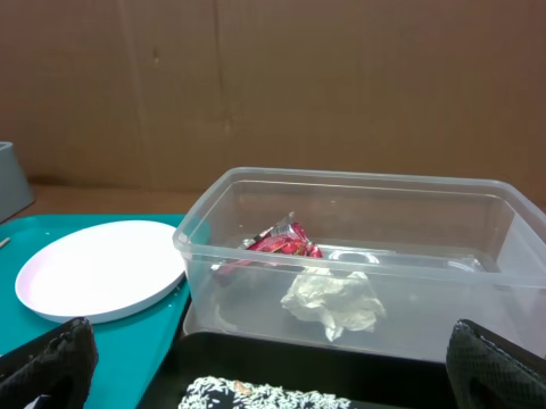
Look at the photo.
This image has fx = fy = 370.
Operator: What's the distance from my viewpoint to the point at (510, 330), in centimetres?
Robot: About 27.6 centimetres.
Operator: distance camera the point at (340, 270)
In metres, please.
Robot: About 0.276 metres.
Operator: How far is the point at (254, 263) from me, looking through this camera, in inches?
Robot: About 11.5 inches.
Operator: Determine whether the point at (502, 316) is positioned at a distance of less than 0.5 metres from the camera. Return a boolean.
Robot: True
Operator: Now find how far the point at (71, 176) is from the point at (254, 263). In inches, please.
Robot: About 21.5 inches.
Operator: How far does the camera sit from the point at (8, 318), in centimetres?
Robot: About 36.4 centimetres.
